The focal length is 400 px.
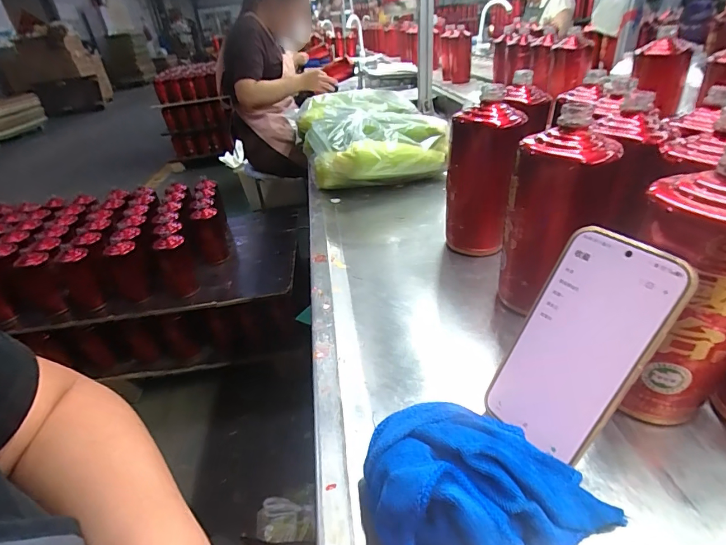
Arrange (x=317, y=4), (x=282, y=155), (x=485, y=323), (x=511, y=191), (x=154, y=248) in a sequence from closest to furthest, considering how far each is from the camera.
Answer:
(x=511, y=191) → (x=485, y=323) → (x=154, y=248) → (x=282, y=155) → (x=317, y=4)

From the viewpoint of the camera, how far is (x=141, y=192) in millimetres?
1308

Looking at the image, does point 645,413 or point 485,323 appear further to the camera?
point 485,323

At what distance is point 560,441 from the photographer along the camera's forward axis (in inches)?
10.65

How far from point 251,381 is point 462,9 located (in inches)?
47.95

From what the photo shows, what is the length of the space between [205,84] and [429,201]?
1.96 meters

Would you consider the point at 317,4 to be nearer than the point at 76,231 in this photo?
No

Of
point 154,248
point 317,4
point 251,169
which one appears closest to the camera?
point 154,248

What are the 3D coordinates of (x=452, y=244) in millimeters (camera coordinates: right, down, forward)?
(119, -38, 535)

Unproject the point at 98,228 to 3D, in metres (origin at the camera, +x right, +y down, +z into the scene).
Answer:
(-0.751, -0.126, 1.141)

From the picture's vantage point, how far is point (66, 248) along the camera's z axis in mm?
1030

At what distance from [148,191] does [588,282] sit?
4.665 ft

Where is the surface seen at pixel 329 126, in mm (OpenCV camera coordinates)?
(-59, -258, 709)

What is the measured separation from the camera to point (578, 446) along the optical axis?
10.33 inches

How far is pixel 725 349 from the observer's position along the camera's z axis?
0.25 metres

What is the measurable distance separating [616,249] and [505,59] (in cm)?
104.7

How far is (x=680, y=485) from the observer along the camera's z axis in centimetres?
26.4

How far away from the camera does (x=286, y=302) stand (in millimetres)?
1136

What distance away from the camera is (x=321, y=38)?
230.4 centimetres

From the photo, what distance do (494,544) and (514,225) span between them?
266mm

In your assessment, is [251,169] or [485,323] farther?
[251,169]

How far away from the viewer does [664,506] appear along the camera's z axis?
0.26 meters

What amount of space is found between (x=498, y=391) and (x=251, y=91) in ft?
3.95
